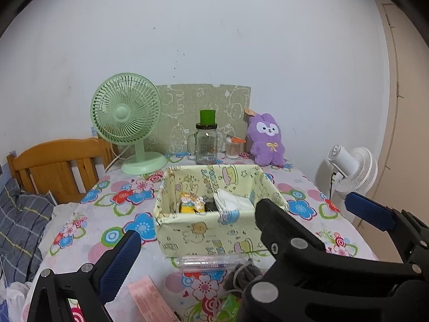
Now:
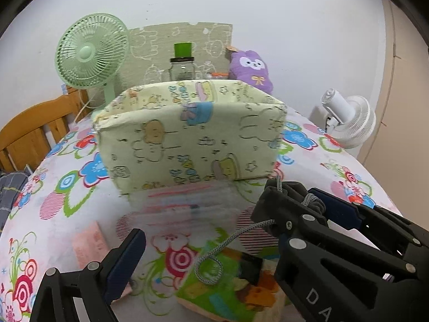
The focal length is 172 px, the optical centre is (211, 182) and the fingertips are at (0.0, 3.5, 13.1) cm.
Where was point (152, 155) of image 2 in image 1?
[195, 239]
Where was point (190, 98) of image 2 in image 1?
[217, 180]
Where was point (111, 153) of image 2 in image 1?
[167, 236]
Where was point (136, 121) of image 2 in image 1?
[189, 221]
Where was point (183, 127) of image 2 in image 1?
[219, 225]
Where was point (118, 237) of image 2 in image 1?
[167, 289]
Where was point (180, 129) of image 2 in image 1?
[217, 226]
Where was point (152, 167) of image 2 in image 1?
[194, 245]
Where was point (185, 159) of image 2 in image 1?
[217, 242]
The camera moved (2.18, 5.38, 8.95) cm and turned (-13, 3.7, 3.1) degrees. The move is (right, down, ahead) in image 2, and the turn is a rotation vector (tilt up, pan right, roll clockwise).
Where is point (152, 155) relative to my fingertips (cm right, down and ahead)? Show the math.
Match in image 1: (195, 239)
Lens distortion: too large to triangulate
Depth: about 15.7 cm
Right of the camera: about -5.7 cm
Down from the camera: about -2.6 cm
Offset = (right, down, depth) - fingertips = (-5.7, -2.6, 15.7) - (0.0, 3.5, 13.1) = (-5.7, -6.1, 2.6) cm
If I closed now, would that point be between the fingertips? no
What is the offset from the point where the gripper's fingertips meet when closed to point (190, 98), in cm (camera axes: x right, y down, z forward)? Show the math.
Match in image 1: (217, 180)
Lens distortion: too large to triangulate
Depth: about 26.0 cm
Right of the camera: about -3.5 cm
Down from the camera: about -14.0 cm
Offset = (right, down, depth) - fingertips = (-3.5, -14.0, 26.0) - (0.0, 3.5, 13.1) = (-3.5, -17.5, 12.9) cm
If I closed now, would that point be between the fingertips? no
